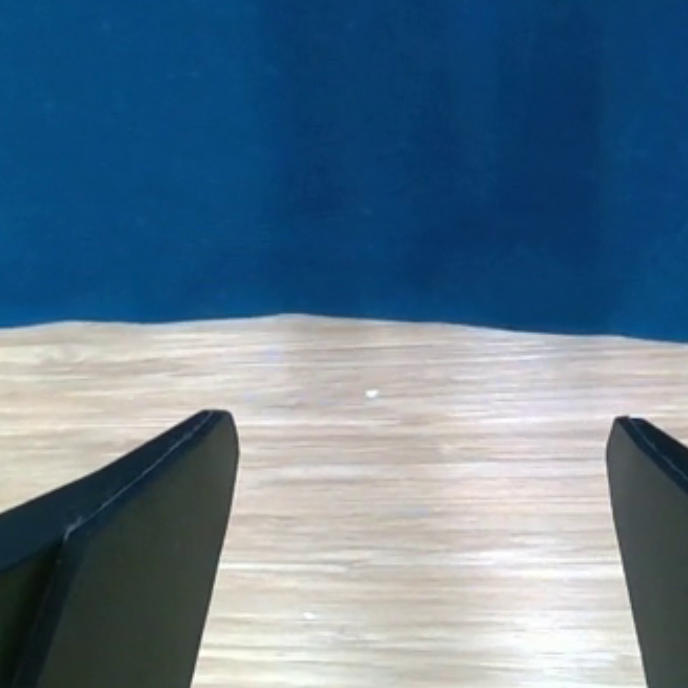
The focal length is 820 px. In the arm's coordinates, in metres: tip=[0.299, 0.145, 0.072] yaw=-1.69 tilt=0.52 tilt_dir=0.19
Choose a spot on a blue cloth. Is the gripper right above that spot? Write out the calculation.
Blue cloth: pixel (509, 82)
Going straight down, the gripper lands at: (462, 321)
Offset right in the picture ~ 0.009 m
Offset up in the picture ~ 0.058 m
Picture right, in the arm's axes = (cos(yaw), sin(yaw)) = (cos(-1.69), sin(-1.69)) = (-0.119, -0.993)
Picture up, in the arm's axes = (-sin(yaw), cos(yaw)) = (0.993, -0.119)
Move = offset right * picture right + offset up * picture up = 0.009 * (-0.119, -0.993) + 0.058 * (0.993, -0.119) = (0.057, -0.016) m
New position = tip + move = (0.299, 0.145) + (0.057, -0.016) = (0.356, 0.129) m
Length of the move = sqrt(0.057**2 + (-0.016)**2) = 0.059 m
Lined up (within 0.02 m)? 0.059 >= 0.02, so no
